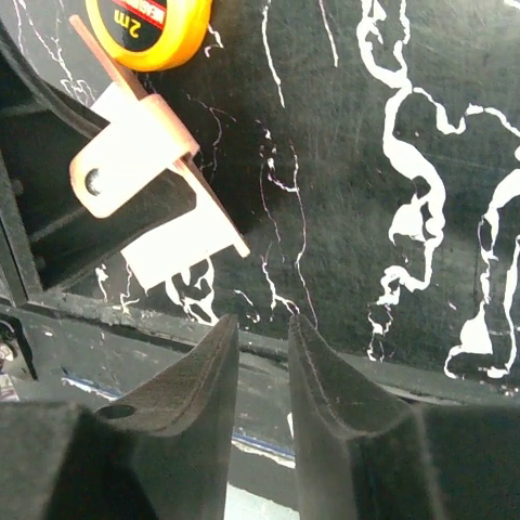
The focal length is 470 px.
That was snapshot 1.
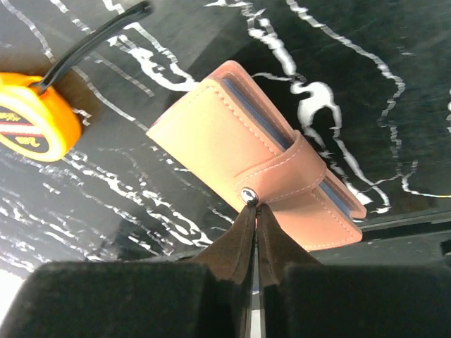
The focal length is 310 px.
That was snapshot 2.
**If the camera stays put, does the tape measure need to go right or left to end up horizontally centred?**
right

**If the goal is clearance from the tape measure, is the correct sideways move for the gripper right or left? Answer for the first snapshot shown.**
right

